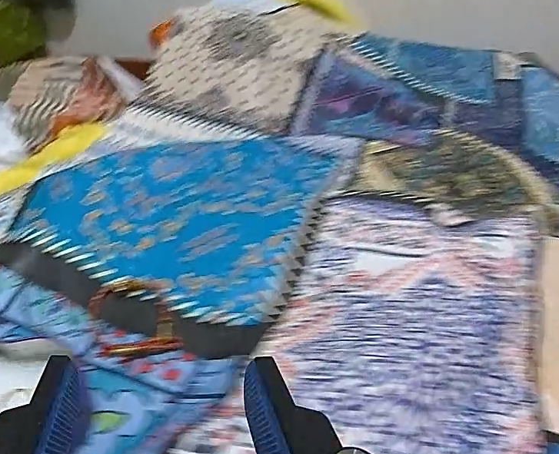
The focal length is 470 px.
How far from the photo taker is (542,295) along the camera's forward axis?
275mm

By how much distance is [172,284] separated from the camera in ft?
1.01

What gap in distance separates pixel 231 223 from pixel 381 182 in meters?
0.17

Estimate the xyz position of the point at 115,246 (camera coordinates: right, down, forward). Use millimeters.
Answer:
(-115, 13, 322)

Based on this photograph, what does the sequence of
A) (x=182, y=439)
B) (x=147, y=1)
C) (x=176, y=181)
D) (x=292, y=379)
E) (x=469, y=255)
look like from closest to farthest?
1. (x=182, y=439)
2. (x=292, y=379)
3. (x=469, y=255)
4. (x=176, y=181)
5. (x=147, y=1)

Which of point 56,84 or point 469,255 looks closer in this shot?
point 469,255

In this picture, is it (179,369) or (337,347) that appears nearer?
(337,347)

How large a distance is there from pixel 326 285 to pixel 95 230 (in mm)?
167

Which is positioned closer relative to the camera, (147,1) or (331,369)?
(331,369)

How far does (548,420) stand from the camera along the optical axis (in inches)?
8.05

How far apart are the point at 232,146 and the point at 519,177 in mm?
317

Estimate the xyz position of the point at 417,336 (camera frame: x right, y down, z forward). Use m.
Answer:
(0.071, 0.052, 0.228)

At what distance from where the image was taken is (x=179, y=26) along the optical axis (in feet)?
2.17

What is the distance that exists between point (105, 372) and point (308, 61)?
532 millimetres

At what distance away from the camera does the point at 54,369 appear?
99mm

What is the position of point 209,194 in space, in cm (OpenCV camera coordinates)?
(-5.5, -2.5, 37.1)

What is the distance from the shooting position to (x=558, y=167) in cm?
56.7

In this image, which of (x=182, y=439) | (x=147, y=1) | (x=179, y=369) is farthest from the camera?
(x=147, y=1)

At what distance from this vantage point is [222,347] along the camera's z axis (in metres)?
0.27

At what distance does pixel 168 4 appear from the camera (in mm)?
1487

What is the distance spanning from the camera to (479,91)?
71.4 cm

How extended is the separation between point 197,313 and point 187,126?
14.31 inches

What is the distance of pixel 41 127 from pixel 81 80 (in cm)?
16.5
